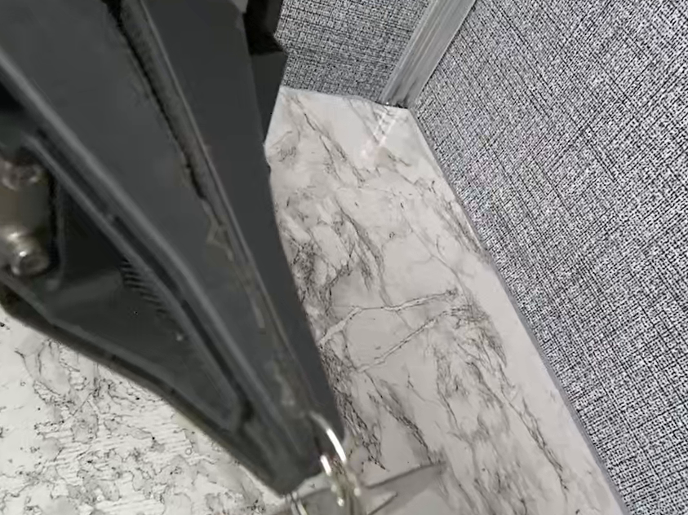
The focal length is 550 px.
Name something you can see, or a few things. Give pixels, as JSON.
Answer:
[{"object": "keyring", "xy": [346, 497]}]

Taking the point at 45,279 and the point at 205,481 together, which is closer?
the point at 45,279

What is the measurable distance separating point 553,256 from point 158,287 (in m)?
0.697

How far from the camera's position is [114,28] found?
0.088m

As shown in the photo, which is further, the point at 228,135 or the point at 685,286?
the point at 685,286

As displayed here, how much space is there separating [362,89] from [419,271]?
388 mm

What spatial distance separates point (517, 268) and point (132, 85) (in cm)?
72.3

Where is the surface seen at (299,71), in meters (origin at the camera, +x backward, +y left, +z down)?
(-0.861, 0.068, -0.265)

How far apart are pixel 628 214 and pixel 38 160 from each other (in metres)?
0.661

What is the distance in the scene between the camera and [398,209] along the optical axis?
0.727m

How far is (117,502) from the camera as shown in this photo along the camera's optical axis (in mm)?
382

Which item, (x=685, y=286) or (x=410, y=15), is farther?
(x=410, y=15)

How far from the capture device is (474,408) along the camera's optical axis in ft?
1.885

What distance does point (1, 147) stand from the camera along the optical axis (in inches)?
3.47

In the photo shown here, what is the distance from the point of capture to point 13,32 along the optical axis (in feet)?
0.262

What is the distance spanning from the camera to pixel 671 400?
58.3 cm

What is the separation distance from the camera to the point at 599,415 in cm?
64.9

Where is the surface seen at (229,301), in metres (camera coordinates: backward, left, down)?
(-0.082, 0.017, 0.006)
